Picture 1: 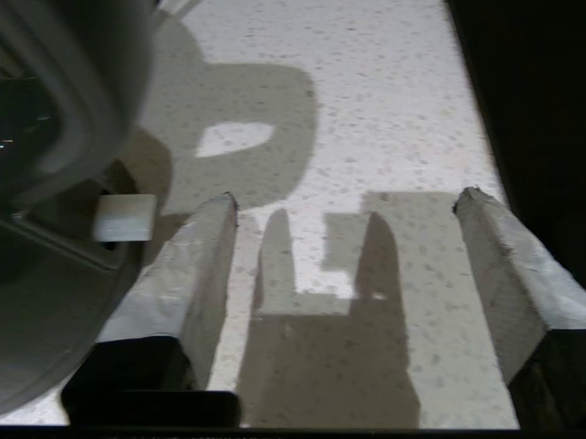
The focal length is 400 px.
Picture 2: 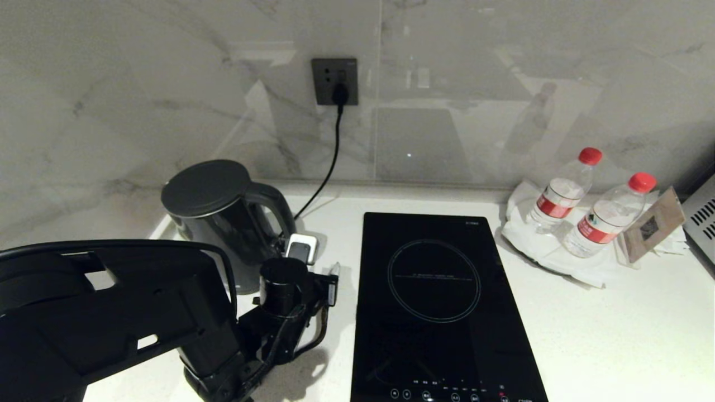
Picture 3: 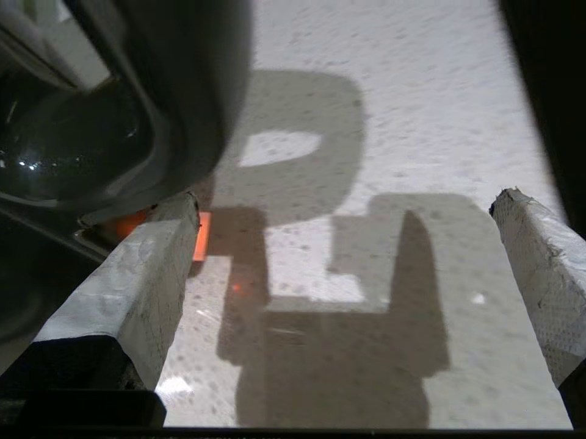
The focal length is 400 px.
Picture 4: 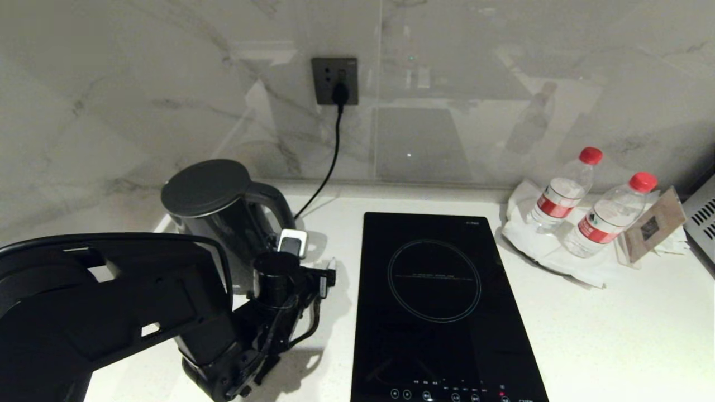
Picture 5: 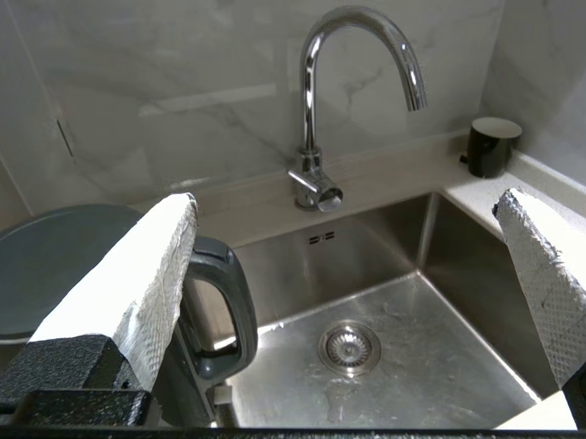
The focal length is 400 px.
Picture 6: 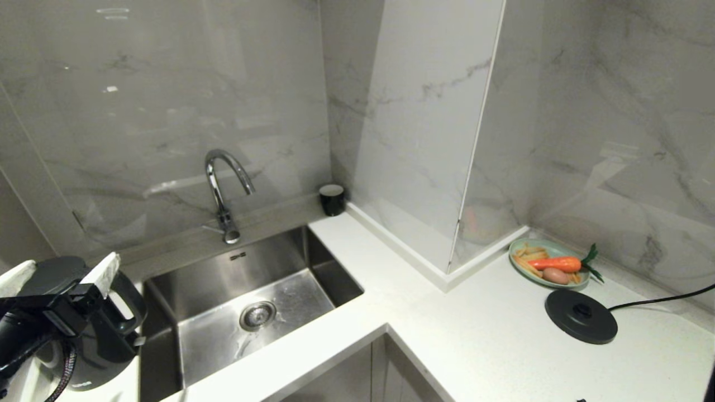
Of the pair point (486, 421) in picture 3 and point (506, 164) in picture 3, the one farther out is point (506, 164) in picture 3.
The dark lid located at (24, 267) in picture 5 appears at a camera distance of 262 millimeters.
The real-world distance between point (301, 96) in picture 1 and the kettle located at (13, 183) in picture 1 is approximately 148 millimeters.
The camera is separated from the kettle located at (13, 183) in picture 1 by 96 millimeters.
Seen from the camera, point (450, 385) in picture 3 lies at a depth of 152 millimeters.
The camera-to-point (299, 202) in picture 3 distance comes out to 188 millimeters.
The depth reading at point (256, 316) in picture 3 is 169 millimeters.
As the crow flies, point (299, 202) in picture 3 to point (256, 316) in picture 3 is 56 millimeters.
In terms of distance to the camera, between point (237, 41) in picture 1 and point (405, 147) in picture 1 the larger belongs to point (237, 41) in picture 1.
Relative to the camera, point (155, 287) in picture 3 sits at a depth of 91 millimeters.
